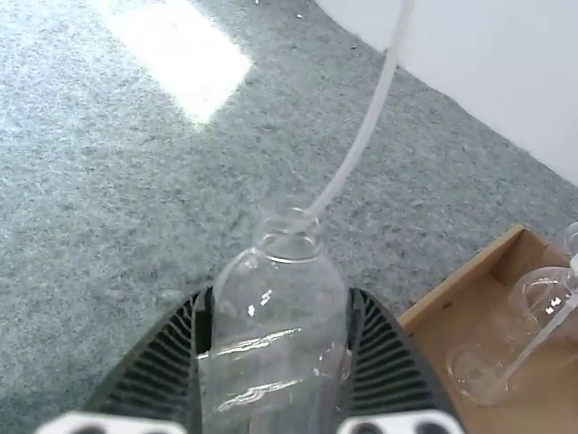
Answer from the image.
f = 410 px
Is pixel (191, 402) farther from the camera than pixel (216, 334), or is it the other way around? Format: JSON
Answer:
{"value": "pixel (216, 334)"}
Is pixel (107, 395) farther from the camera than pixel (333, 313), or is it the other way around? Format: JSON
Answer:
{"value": "pixel (333, 313)"}
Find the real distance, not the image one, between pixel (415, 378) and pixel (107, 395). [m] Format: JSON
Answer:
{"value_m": 0.063}
